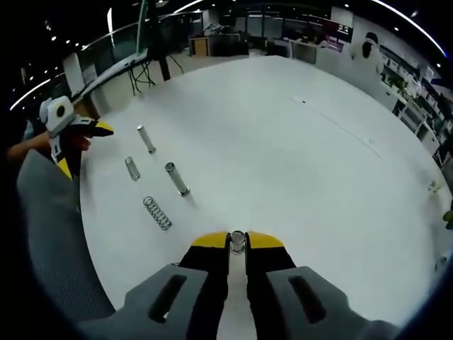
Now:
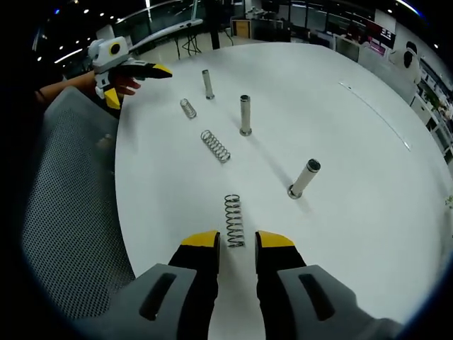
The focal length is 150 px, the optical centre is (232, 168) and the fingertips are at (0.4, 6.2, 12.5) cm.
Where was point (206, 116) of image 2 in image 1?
[149, 176]
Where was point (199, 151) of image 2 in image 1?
[145, 216]
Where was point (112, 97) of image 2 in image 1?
[64, 168]
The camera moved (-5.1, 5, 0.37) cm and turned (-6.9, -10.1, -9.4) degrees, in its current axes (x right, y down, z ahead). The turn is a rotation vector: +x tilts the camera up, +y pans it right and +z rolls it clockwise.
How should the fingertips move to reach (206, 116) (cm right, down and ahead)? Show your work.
In image 1: (149, 176)
Lens distortion: too large to triangulate
Depth by eye ≈ 23.2 cm
Right of the camera ≈ -4.2 cm
Down from the camera ≈ -8.4 cm
Offset = (right, down, depth) - fingertips = (-4.2, -8.4, 23.2) - (0.4, 6.2, 12.5) = (-4.6, -14.6, 10.7) cm
Between the fingers? no
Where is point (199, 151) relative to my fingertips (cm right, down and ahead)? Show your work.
In image 1: (145, 216)
Lens distortion: too large to triangulate
Depth by eye ≈ 19.4 cm
Right of the camera = (x - centre x) · depth / focal length = (199 - 232) · 19.4 / 150 = -4.3 cm
Down from the camera = (y - centre y) · depth / focal length = (151 - 168) · 19.4 / 150 = -2.2 cm
Offset = (right, down, depth) - fingertips = (-4.3, -2.2, 19.4) - (0.4, 6.2, 12.5) = (-4.7, -8.4, 6.9) cm
Between the fingers? no
